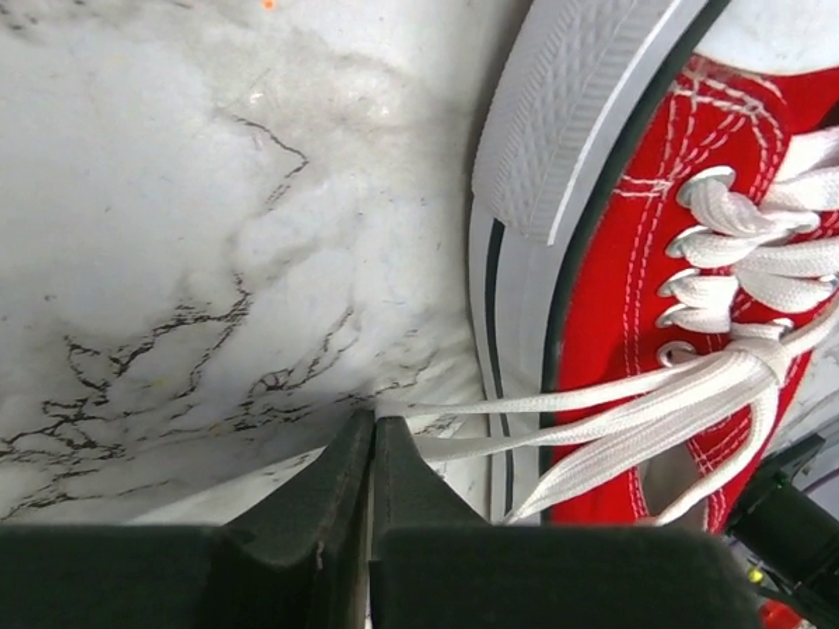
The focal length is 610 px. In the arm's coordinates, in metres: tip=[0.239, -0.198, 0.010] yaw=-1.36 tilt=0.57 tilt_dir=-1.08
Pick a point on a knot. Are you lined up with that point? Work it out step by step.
Knot: pixel (766, 349)
Going straight down, the gripper lands at: (368, 413)
Error right in the image ≈ 0.076 m
Error up in the image ≈ 0.023 m
Image right, in the arm's axes = (cos(yaw), sin(yaw)) = (cos(-1.36), sin(-1.36)) = (0.209, -0.978)
Image up, in the arm's axes = (-sin(yaw), cos(yaw)) = (0.978, 0.209)
Move = error right × image right + error up × image up = 0.076 × (0.209, -0.978) + 0.023 × (0.978, 0.209) = (0.038, -0.070) m
Target = tip + move = (0.239, -0.198) + (0.038, -0.070) = (0.277, -0.268) m
Distance to move = √(0.038² + (-0.070)²) = 0.080 m
Lined up (within 0.02 m)? 0.080 ≥ 0.02, so no
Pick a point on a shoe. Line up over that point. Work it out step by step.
Shoe: pixel (701, 140)
Going straight down, the gripper lands at: (368, 413)
Error right in the image ≈ 0.041 m
Error up in the image ≈ 0.075 m
Image right, in the arm's axes = (cos(yaw), sin(yaw)) = (cos(-1.36), sin(-1.36)) = (0.209, -0.978)
Image up, in the arm's axes = (-sin(yaw), cos(yaw)) = (0.978, 0.209)
Move = error right × image right + error up × image up = 0.041 × (0.209, -0.978) + 0.075 × (0.978, 0.209) = (0.082, -0.024) m
Target = tip + move = (0.239, -0.198) + (0.082, -0.024) = (0.321, -0.222) m
Distance to move = √(0.082² + (-0.024)²) = 0.085 m
Lined up to begin with (within 0.02 m)? 0.085 ≥ 0.02, so no
